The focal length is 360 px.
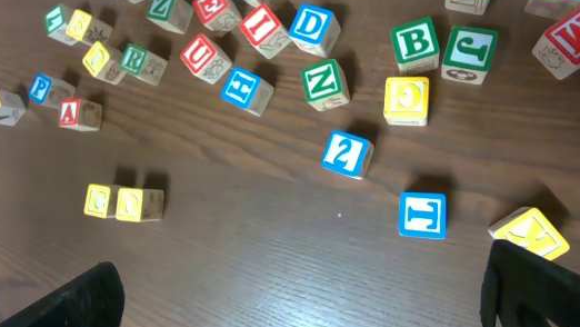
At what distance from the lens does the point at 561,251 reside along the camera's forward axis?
0.709 feet

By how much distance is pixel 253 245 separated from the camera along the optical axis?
1.056 feet

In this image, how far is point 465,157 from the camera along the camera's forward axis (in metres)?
0.268

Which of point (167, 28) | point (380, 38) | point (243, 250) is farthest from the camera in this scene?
point (167, 28)

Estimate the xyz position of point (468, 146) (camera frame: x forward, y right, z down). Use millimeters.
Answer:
(268, 134, -13)

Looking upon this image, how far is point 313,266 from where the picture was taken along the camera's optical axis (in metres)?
0.301

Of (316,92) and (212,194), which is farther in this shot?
(212,194)

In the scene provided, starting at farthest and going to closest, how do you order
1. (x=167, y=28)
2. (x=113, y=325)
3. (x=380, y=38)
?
(x=167, y=28)
(x=380, y=38)
(x=113, y=325)

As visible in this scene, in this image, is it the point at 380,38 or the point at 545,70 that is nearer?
the point at 545,70

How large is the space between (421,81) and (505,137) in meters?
0.074

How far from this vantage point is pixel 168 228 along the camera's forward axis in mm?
357

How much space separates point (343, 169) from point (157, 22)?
0.246 metres

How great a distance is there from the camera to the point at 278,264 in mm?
312

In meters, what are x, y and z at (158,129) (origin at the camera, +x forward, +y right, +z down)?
(0.373, -0.137, -0.035)

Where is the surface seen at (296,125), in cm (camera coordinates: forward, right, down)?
(31.9, 0.5, -3.4)

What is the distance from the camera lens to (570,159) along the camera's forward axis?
0.244 metres

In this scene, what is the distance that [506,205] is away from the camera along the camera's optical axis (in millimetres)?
255

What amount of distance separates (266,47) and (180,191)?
161 mm

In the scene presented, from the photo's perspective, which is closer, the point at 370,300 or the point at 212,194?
the point at 370,300

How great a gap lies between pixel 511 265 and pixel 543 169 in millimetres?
207

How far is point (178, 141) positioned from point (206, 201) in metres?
0.069

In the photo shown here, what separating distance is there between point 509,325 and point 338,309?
0.713 feet

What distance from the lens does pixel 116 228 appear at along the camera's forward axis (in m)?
0.380
